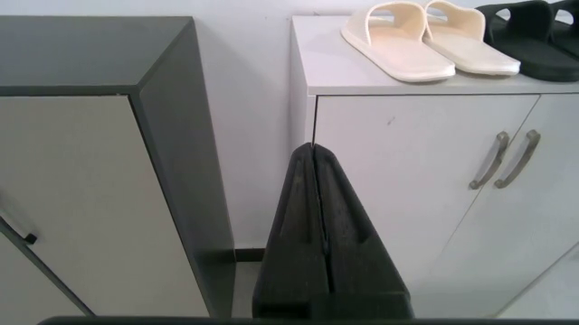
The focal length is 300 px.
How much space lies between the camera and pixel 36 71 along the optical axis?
1.023ft

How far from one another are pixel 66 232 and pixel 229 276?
43.7cm

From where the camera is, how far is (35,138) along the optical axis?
310 millimetres

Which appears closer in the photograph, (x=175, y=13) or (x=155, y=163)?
(x=155, y=163)

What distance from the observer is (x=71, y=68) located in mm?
321

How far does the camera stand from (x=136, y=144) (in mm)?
326

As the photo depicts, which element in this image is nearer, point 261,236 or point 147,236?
point 147,236

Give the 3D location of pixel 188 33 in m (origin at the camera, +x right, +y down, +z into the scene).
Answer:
(-0.159, -0.212, 0.466)

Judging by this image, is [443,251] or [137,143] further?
[443,251]

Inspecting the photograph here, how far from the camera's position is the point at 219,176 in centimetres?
67.9

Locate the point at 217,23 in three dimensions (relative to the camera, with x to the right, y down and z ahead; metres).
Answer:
(-0.121, -0.246, 0.501)

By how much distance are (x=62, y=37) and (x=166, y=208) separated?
0.274 metres

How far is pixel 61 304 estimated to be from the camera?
1.722 feet

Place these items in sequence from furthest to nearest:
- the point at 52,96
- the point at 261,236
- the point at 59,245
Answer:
the point at 261,236 > the point at 59,245 > the point at 52,96

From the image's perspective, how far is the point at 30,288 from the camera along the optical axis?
48.3 cm

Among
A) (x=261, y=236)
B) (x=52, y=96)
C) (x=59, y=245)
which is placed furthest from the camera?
(x=261, y=236)

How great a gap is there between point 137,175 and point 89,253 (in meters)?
0.188

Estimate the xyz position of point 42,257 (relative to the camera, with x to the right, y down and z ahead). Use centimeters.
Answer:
(-36.6, 13.6, 43.3)

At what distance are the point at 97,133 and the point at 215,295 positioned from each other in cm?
43.0

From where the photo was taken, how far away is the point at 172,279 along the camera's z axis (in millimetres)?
500

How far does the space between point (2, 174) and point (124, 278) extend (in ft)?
0.787

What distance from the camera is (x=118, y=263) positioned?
0.458m

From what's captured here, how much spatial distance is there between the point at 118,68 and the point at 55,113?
7.8 centimetres
